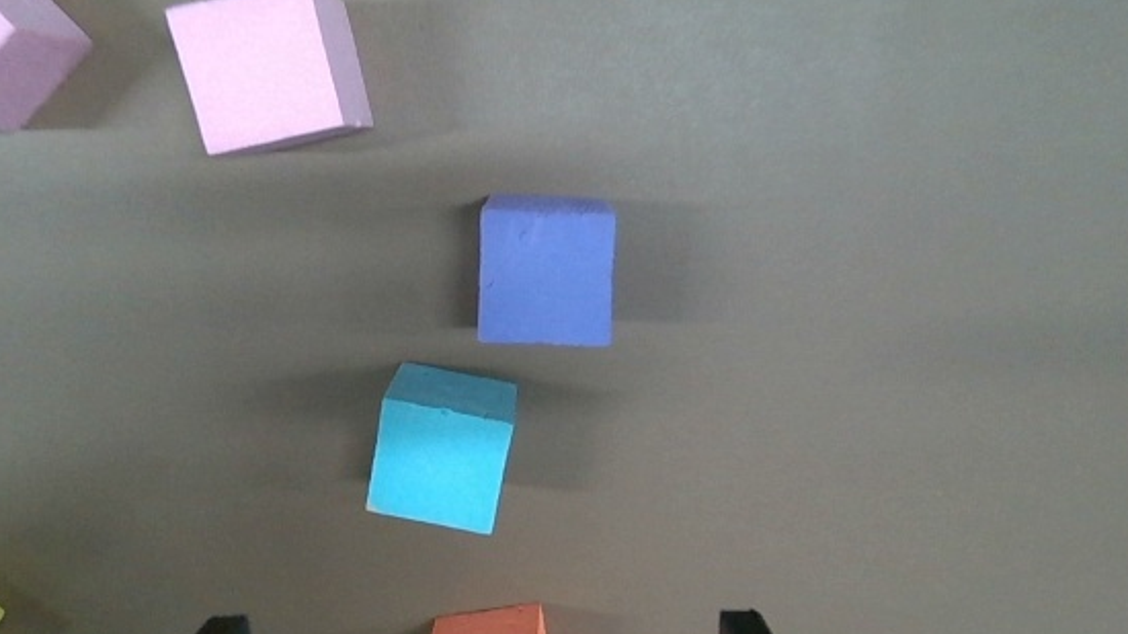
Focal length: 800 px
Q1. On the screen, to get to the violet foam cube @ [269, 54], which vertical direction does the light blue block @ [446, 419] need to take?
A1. up

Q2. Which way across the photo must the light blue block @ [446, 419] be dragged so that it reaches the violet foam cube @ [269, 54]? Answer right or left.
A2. left

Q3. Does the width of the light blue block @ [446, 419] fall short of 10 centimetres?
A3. Yes

